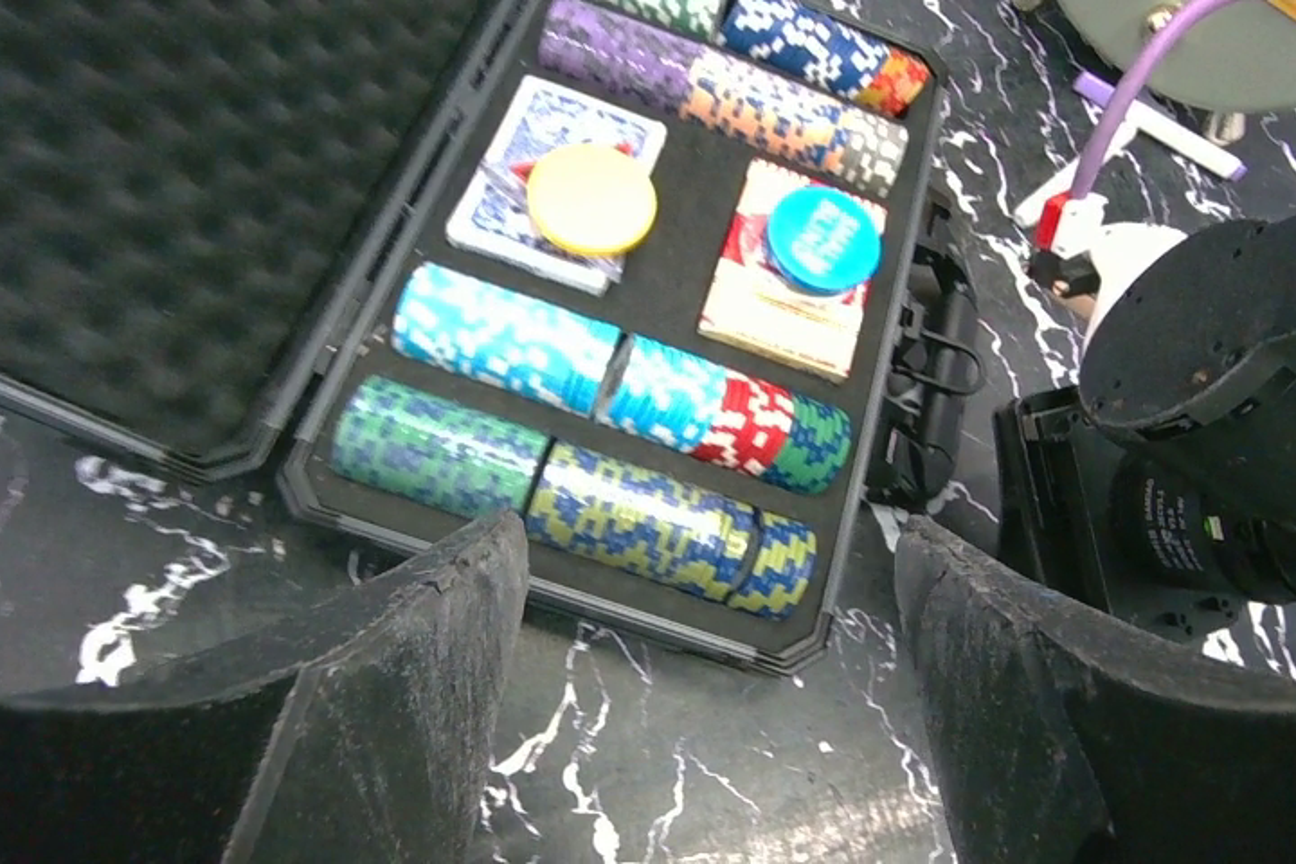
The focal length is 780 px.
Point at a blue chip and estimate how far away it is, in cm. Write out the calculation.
Location: (821, 233)
Edge pixels: (782, 200), (863, 282)
Apparent span = √((863 − 782)² + (282 − 200)²) = 115 px
True span ≈ 4.8 cm
Depth = focal length × true span / apparent span = 780 × 4.8 / 115 = 32.6 cm
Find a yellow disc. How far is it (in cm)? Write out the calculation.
Location: (593, 206)
Edge pixels: (528, 200), (656, 200)
Apparent span = 656 − 528 = 128 px
True span ≈ 5.0 cm
Depth = focal length × true span / apparent span = 780 × 5.0 / 128 = 30.5 cm
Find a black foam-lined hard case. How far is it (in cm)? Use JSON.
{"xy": [227, 148], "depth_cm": 28.5}
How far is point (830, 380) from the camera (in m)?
0.332
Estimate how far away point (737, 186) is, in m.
0.351
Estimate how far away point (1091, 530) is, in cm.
26.8
